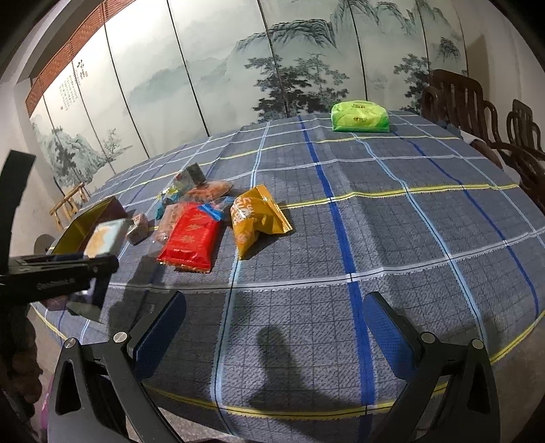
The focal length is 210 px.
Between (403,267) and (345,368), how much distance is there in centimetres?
9.9

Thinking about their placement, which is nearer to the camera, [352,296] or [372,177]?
[352,296]

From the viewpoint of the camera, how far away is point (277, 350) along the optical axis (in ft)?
0.437

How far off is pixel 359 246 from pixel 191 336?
0.171 m

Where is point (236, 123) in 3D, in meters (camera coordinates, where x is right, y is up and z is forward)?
(-0.218, 0.636, 1.118)

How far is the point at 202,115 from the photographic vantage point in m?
1.078

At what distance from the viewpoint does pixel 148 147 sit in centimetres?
121.1

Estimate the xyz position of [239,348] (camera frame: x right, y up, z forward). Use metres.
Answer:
(-0.026, -0.088, 0.139)

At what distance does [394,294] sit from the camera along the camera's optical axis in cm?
14.0

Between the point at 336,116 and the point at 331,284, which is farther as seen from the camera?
the point at 336,116

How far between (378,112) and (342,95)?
2.643 ft

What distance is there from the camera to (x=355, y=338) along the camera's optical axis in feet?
0.412

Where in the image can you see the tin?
[99,211]

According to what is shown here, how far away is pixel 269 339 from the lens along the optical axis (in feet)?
0.462

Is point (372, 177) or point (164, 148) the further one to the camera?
point (164, 148)

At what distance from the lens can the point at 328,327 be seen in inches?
5.42

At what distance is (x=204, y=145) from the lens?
0.601 m

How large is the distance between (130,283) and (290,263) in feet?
0.657

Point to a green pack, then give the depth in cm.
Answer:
(359, 118), 39.3 cm
